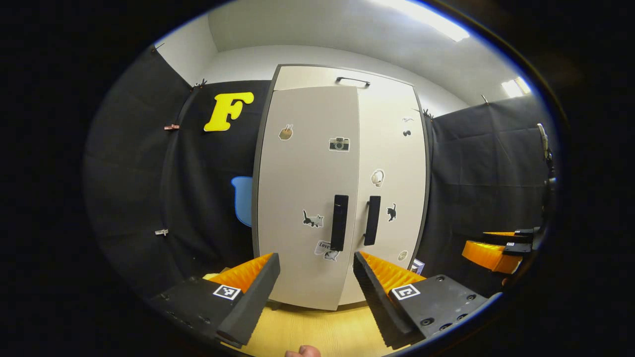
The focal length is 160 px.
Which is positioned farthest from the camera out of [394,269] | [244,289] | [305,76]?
[305,76]

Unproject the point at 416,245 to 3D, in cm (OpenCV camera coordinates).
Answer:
(34.0, 25.7, 42.2)

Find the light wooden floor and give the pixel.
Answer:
(317,331)

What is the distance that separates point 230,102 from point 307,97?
756 mm

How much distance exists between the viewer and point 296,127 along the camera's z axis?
15.12 inches

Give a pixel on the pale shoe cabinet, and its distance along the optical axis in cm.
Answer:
(317, 74), 44.8 cm

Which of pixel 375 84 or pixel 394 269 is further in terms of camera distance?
pixel 375 84

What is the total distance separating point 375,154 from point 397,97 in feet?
0.975

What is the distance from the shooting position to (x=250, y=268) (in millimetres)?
104

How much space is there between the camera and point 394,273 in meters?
0.090

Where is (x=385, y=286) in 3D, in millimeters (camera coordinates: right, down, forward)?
(46, 81, 76)

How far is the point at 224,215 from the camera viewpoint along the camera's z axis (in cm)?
77.5

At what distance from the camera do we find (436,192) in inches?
38.05

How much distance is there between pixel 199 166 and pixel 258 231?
2.305ft

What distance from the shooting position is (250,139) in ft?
2.745

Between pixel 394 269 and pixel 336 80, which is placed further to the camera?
pixel 336 80

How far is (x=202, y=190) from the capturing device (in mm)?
744

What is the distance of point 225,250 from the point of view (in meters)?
0.755

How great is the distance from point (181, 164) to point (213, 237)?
538 millimetres
